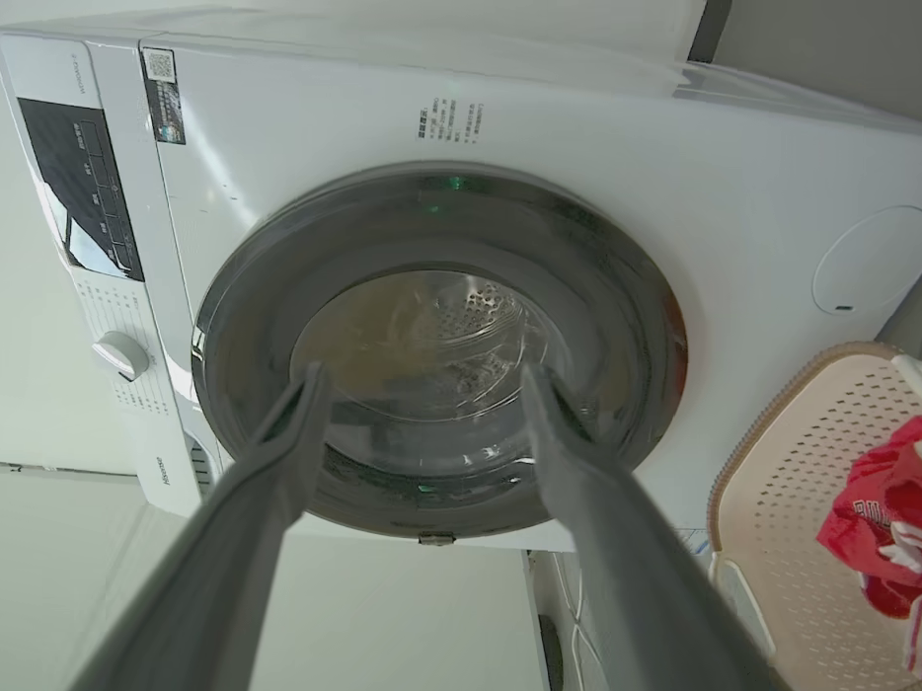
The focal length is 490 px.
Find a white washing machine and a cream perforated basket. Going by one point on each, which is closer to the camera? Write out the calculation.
White washing machine: pixel (427, 205), depth ≈ 36.7 cm
Cream perforated basket: pixel (862, 388), depth ≈ 43.9 cm
Depths: 36.7 < 43.9
Answer: white washing machine
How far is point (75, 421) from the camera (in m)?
1.292
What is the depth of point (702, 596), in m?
0.061
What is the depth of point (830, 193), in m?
0.401
